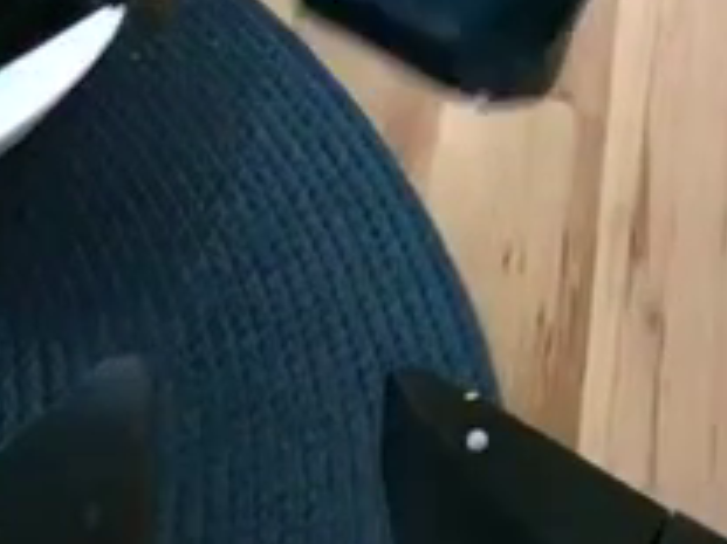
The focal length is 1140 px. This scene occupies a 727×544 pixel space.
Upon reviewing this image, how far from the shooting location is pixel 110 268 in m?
0.237

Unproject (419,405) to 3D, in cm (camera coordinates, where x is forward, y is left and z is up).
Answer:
(10.0, -0.4, -1.1)

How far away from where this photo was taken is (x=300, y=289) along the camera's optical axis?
9.87 inches

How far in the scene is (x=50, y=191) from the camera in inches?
9.52

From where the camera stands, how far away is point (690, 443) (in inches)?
10.48

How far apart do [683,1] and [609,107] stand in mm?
57

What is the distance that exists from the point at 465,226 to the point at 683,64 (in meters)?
0.098

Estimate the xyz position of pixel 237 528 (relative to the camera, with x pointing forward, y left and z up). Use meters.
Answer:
(0.218, 0.025, -0.049)

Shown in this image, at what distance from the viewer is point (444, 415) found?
96 millimetres

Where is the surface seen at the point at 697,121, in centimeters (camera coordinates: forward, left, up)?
(32.4, -8.9, 4.1)

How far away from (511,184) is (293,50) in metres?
0.064

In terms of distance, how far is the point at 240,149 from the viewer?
26.5 cm

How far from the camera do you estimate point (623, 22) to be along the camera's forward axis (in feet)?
1.104

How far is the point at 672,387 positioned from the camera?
273mm

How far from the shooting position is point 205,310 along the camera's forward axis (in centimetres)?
24.0

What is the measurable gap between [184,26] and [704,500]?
162mm

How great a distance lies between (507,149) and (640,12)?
0.251ft

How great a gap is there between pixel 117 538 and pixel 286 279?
0.176 m
